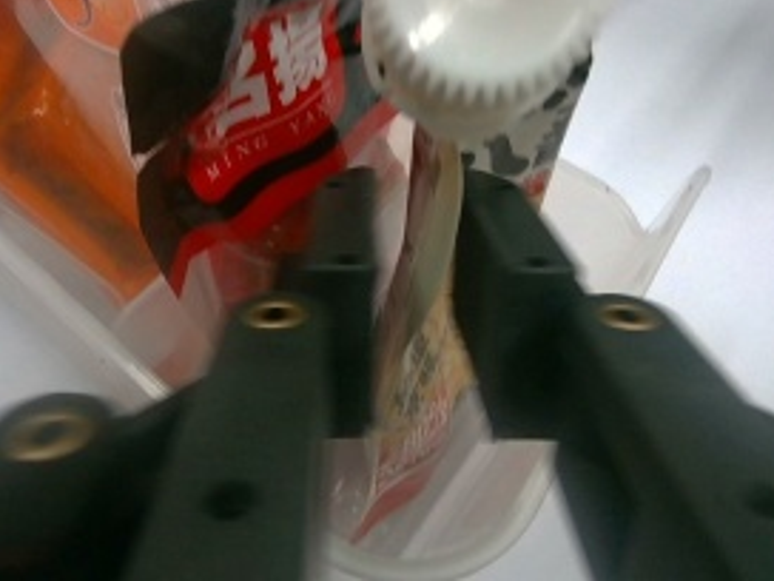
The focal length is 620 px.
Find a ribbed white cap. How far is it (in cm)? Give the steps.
Pixel: (488, 7)
Endpoints: (362, 22), (596, 22)
Apparent size = 596 - 362 = 234 px
Physical size ≈ 2.9 cm
Depth = focal length · physical size / apparent size = 620 · 2.9 / 234 = 7.7 cm
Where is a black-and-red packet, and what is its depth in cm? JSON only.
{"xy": [246, 112], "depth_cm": 11.3}
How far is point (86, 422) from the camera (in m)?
0.063
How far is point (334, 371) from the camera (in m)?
0.082
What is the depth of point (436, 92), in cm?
7.8
